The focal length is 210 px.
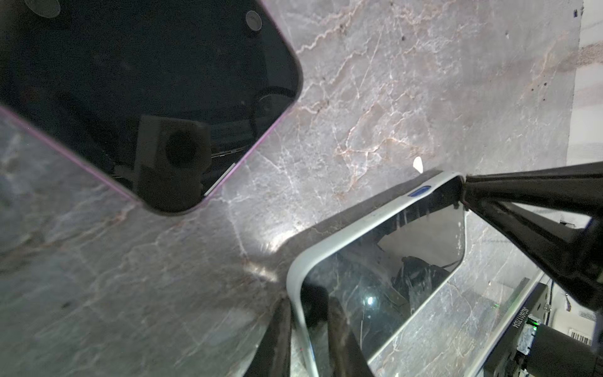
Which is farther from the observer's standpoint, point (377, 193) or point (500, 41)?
point (500, 41)

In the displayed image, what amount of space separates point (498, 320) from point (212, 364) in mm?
339

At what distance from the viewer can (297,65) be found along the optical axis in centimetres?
8.1

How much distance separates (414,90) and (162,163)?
13.8 centimetres

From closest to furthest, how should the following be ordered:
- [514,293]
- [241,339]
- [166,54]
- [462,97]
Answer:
[166,54], [241,339], [462,97], [514,293]

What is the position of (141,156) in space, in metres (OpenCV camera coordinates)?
(-0.048, -0.008, 0.061)

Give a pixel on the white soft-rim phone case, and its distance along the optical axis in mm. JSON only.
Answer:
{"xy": [359, 225], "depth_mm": 107}

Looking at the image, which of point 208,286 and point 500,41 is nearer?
point 208,286

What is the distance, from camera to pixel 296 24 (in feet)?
0.28

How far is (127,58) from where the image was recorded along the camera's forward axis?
0.187 ft

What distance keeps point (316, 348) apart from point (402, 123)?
12.2cm

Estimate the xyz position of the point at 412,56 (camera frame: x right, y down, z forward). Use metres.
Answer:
(0.063, -0.073, 0.127)

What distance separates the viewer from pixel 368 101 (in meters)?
0.11

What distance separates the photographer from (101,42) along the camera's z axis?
0.177 feet

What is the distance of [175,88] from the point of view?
0.06m

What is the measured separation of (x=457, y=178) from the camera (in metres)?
0.15

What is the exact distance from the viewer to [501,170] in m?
0.22
